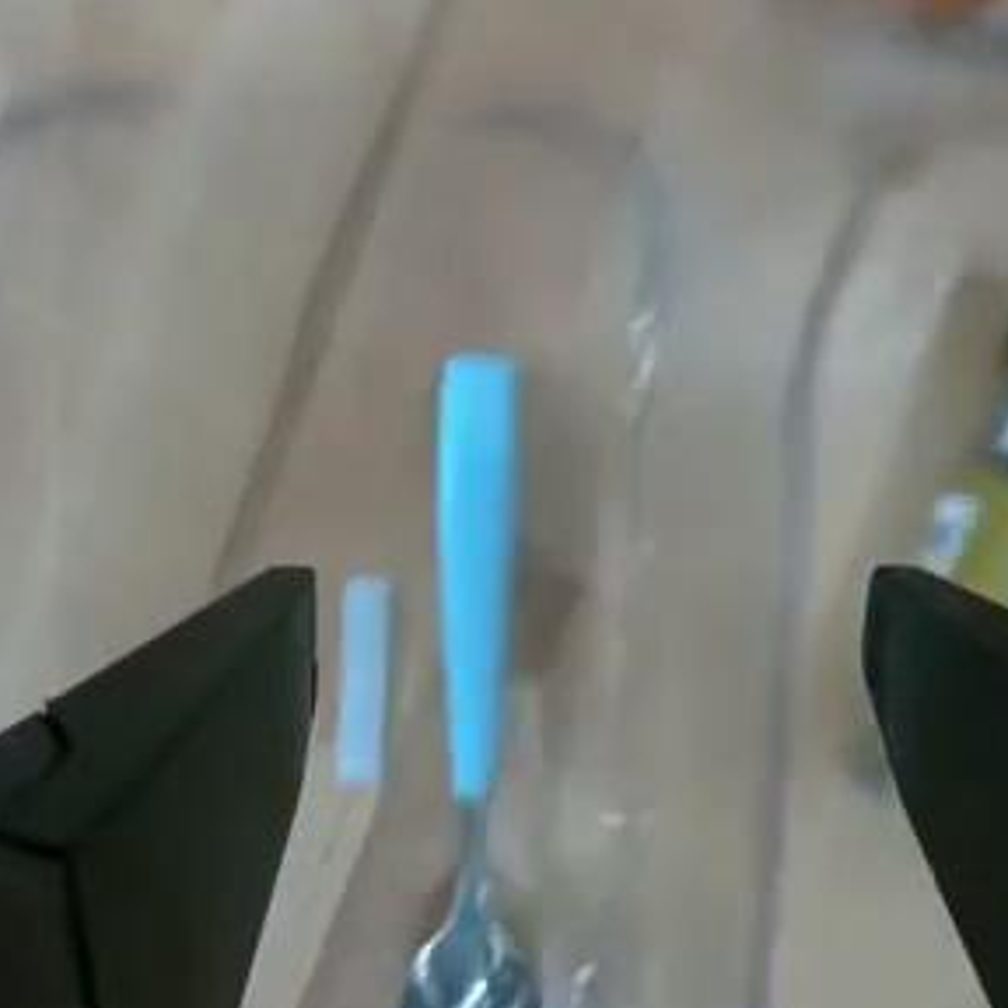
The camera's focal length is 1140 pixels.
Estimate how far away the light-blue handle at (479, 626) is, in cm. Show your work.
True span ≈ 9.3 cm
Edge pixels: (479, 355), (479, 803)
Apparent span = 803 - 355 = 448 px
Distance from the camera = focal length × true span / apparent span = 1140 × 9.3 / 448 = 23.7 cm
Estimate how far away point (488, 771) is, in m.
0.236
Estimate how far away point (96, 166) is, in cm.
22.8
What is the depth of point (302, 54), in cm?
22.6
